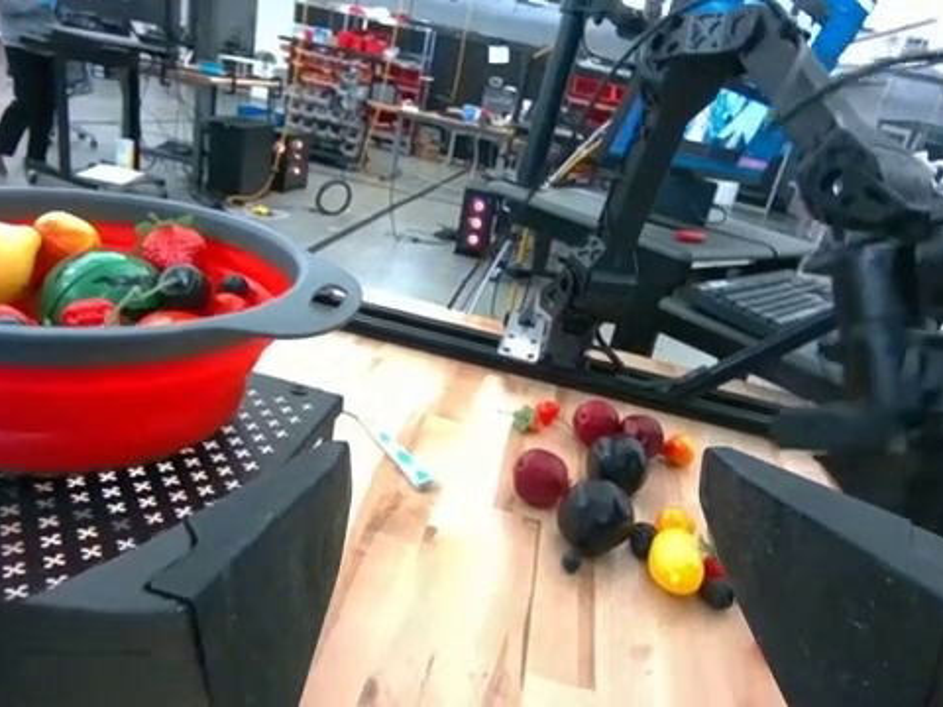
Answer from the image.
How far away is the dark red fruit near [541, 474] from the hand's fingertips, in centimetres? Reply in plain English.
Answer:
Straight-line range from the fingertips to the dark red fruit near [541, 474]: 43.6 cm.
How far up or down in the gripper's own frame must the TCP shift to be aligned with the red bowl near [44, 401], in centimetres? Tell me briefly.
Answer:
It's 2.9 cm down in the gripper's frame.
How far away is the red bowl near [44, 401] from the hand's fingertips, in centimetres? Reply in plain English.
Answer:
Straight-line range from the fingertips to the red bowl near [44, 401]: 18.0 cm.
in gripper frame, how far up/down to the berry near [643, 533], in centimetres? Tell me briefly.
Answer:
You'd move 24.6 cm down.
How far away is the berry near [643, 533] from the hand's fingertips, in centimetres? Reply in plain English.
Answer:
Straight-line range from the fingertips to the berry near [643, 533]: 43.1 cm.
